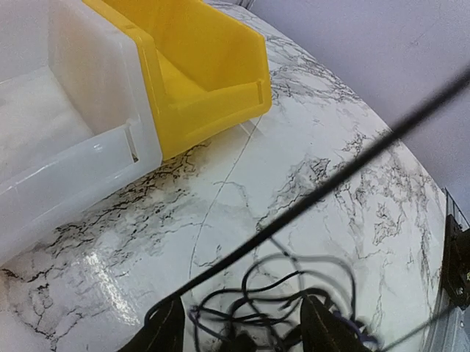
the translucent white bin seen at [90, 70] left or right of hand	left
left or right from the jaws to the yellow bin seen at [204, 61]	left
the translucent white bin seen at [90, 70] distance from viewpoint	11.6 cm
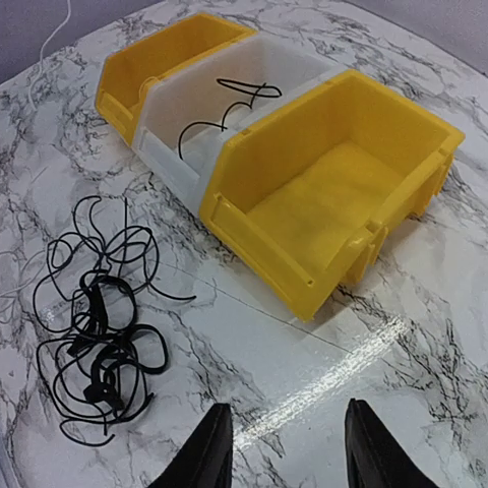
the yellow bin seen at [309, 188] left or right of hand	right
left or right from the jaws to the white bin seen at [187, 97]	left
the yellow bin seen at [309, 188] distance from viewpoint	30.8 cm
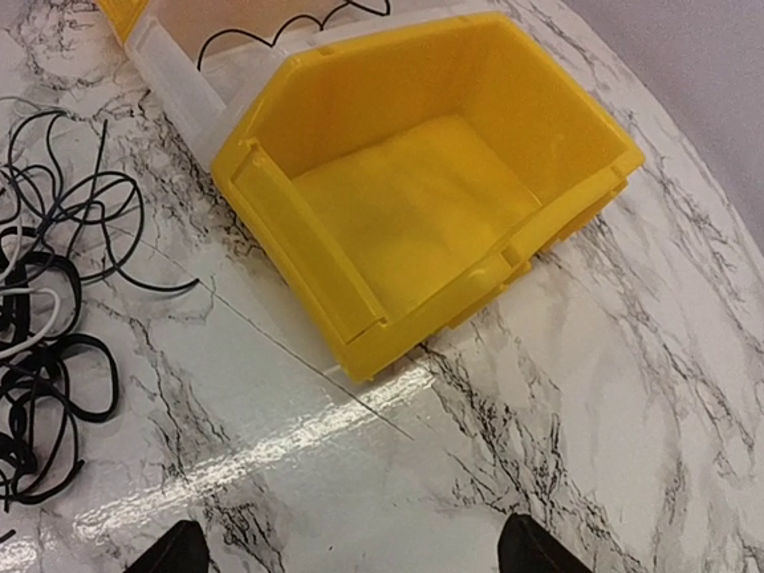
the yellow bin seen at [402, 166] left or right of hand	right
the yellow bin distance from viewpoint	25.0 cm
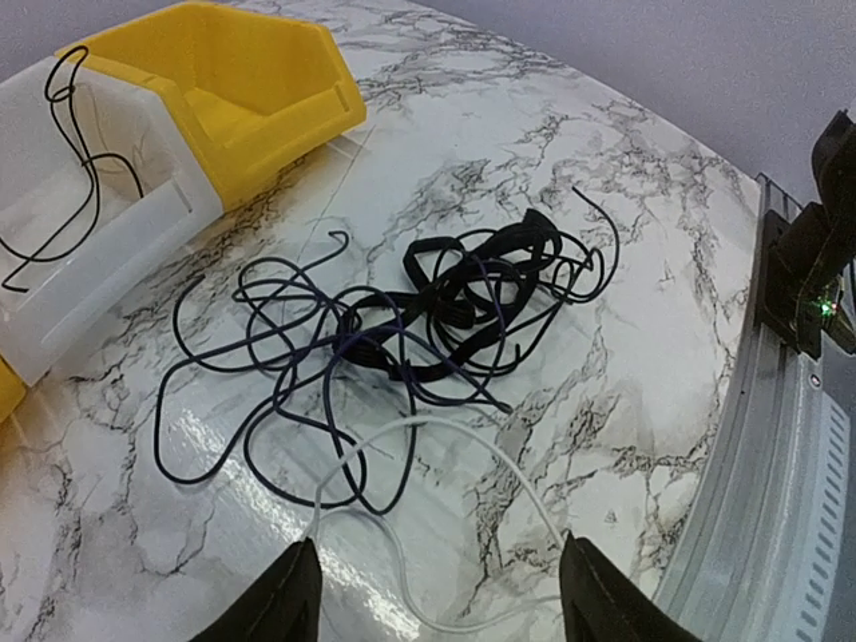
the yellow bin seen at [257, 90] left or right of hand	left
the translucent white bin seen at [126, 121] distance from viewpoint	16.6 cm
